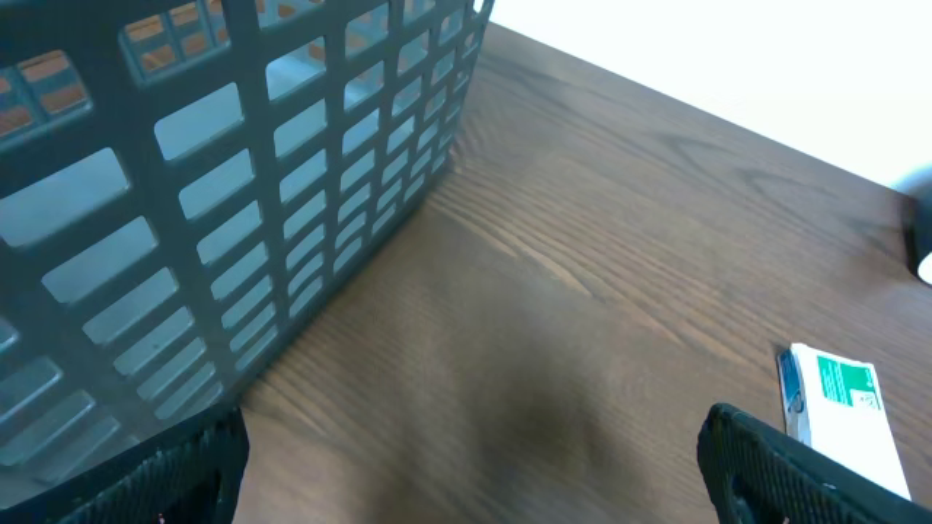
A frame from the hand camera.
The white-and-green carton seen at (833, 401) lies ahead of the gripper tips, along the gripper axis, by 0.16 meters.
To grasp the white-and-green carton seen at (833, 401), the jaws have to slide right.
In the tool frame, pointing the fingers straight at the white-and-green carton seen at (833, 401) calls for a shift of 0.23 meters to the right and 0.14 meters down.
